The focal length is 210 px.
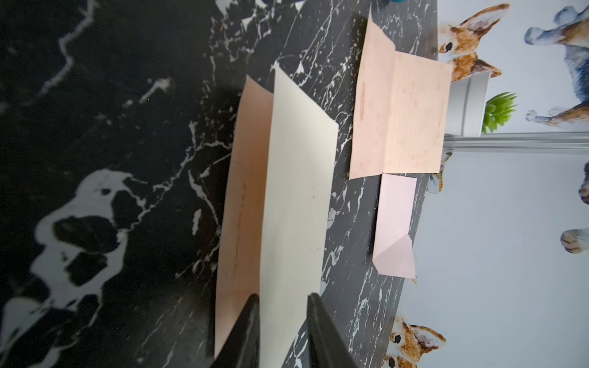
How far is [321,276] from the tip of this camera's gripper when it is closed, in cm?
10.1

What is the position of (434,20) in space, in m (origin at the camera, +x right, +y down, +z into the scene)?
(0.294, -0.304, 0.405)

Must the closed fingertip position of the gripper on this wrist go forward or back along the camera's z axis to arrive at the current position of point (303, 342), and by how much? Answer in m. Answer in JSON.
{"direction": "forward", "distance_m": 0.085}

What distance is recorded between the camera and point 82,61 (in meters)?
0.06

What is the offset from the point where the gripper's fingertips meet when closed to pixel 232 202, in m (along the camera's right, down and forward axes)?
(-0.028, -0.043, 0.012)

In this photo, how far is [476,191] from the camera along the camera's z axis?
1.780 ft

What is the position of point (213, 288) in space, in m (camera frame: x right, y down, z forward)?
(-0.037, 0.049, 0.106)

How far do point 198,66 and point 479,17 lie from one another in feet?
1.87

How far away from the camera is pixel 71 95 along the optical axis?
61 mm

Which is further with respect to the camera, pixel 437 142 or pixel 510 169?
pixel 510 169

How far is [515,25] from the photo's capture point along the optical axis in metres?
0.38

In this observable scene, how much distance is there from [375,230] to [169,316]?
0.27m

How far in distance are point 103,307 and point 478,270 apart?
0.65 metres

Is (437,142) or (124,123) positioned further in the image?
(437,142)

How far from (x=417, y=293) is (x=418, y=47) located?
49.7 cm

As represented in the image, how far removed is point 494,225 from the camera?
19.30 inches

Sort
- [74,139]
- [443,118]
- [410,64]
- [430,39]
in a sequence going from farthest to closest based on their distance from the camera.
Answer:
[430,39], [443,118], [410,64], [74,139]

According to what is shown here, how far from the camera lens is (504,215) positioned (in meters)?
0.49

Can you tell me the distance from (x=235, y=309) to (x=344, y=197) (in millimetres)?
136

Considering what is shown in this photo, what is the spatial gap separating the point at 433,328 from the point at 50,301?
2.041ft

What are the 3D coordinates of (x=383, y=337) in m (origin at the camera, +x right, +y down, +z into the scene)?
(0.196, 0.283, 0.412)

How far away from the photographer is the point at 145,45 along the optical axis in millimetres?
73

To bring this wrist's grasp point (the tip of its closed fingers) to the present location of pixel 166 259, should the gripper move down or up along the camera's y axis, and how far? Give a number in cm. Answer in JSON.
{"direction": "up", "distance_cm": 2.2}

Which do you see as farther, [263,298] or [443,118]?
[443,118]

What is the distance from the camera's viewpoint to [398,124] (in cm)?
27.9

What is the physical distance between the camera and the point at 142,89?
74mm

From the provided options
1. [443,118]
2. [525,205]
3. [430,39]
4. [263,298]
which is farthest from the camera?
[525,205]
